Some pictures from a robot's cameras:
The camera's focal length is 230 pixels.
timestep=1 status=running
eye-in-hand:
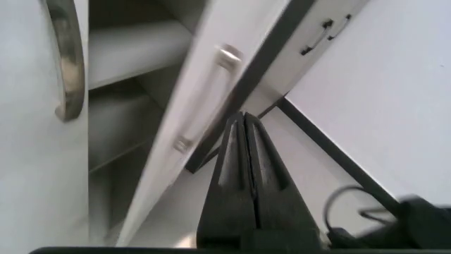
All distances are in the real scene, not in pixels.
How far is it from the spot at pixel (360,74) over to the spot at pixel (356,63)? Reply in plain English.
Roughly 2.3 inches in a straight line.
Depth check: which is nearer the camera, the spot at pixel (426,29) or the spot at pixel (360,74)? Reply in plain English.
Should be the spot at pixel (426,29).
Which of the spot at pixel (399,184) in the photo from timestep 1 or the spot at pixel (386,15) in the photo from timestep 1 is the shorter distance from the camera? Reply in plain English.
The spot at pixel (386,15) in the photo from timestep 1 is closer to the camera.
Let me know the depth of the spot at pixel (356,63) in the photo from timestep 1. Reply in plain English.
I'd estimate 44.2 inches.
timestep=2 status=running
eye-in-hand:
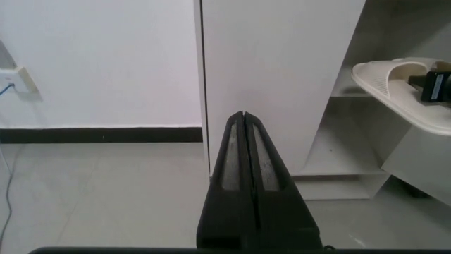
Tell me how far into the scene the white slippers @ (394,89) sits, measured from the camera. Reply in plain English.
About 13.0 inches from the camera.
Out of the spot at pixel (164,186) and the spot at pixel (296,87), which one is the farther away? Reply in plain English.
The spot at pixel (164,186) is deeper.
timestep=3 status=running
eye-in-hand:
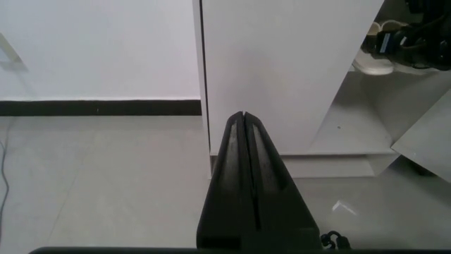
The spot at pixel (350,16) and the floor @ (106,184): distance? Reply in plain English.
It comes to 24.7 inches.
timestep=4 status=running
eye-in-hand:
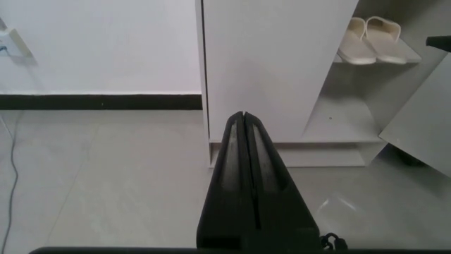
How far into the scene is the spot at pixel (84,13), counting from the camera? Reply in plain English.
21.8 inches from the camera.
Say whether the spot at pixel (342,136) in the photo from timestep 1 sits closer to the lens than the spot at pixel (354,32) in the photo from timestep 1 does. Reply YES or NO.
NO
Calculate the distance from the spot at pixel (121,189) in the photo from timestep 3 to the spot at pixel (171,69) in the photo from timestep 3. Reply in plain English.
13.2 inches or so.
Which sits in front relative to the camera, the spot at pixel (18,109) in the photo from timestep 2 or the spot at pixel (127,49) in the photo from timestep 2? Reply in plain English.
The closer one is the spot at pixel (127,49) in the photo from timestep 2.
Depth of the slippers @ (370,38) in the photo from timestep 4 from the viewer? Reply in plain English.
Close to 18.7 inches.
